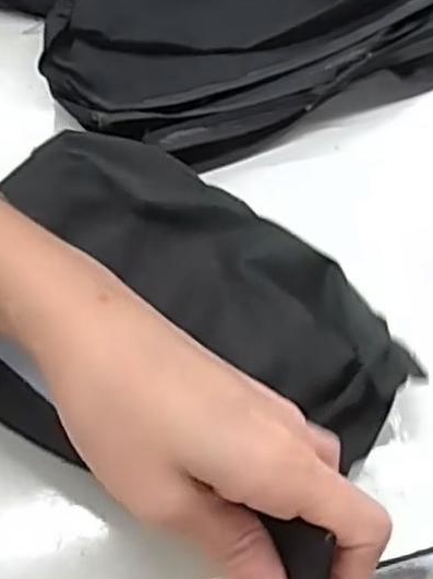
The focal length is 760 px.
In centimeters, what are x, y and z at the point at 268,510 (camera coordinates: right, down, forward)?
(1.6, 6.8, 23.2)

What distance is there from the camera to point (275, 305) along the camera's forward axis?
312mm

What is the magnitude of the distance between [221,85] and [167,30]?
52mm

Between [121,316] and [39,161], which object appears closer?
[121,316]

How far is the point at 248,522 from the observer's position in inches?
9.59

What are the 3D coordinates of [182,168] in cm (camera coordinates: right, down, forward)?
(-1.6, -5.7, 36.0)

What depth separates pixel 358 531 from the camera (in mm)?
228

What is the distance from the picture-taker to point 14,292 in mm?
249

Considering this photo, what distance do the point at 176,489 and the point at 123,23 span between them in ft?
0.93

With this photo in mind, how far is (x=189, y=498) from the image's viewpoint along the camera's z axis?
23.0 centimetres

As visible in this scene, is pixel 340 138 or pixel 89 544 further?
pixel 340 138

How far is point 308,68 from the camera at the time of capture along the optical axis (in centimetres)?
42.0

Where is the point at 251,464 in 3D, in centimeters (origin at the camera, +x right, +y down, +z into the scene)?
(1.0, 5.2, 22.5)

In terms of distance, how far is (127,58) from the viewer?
41.4cm

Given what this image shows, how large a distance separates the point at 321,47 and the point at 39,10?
0.17 metres

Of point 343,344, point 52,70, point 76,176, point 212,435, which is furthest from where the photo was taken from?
point 52,70

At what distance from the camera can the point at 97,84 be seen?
1.327ft

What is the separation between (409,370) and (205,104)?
188 mm

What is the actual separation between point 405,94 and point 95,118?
17.6 cm

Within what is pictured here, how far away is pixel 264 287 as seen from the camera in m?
0.32

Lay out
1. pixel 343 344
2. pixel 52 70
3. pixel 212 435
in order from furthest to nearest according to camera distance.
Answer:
pixel 52 70, pixel 343 344, pixel 212 435

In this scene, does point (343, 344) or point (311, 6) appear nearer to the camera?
point (343, 344)

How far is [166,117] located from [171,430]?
0.696ft
